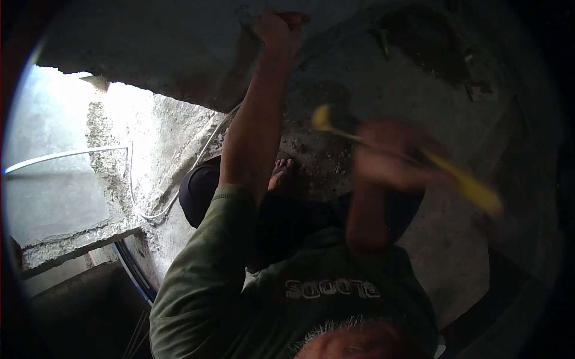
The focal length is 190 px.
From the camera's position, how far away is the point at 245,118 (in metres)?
0.250

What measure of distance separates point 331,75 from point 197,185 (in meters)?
0.687

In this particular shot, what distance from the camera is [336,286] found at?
0.230 meters

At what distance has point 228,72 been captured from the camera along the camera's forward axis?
45.6 centimetres

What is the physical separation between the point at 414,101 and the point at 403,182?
2.271 feet

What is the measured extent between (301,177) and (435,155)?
24.16 inches

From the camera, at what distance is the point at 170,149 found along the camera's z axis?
87.6cm

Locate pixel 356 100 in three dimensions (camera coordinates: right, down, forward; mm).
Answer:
(280, -354, 657)

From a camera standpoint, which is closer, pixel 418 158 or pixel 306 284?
pixel 418 158

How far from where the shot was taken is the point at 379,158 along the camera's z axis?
0.190 metres

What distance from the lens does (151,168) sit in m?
0.926

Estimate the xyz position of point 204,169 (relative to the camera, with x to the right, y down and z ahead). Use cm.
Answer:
(-16.3, -3.5, 33.3)

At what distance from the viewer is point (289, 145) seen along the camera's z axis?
2.450 feet

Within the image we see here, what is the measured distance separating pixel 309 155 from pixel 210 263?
632 millimetres

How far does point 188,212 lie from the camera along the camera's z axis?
0.322 m

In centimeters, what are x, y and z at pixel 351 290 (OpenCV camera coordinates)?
(9.1, 14.9, 22.5)

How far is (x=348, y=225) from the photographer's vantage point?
1.093 ft

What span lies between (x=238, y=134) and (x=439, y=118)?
84.8cm

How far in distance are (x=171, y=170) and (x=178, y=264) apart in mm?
862
